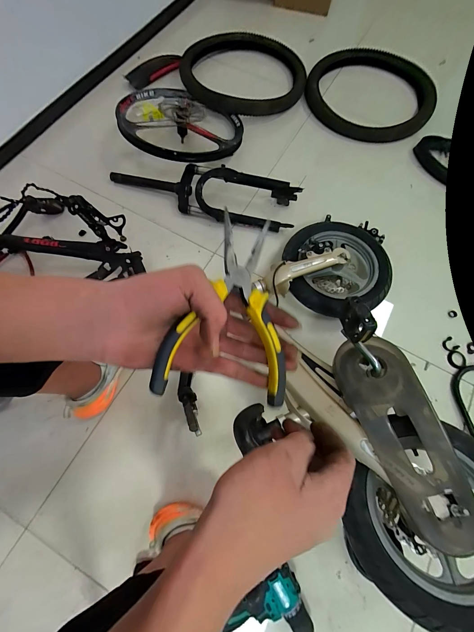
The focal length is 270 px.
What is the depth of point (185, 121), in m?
0.836
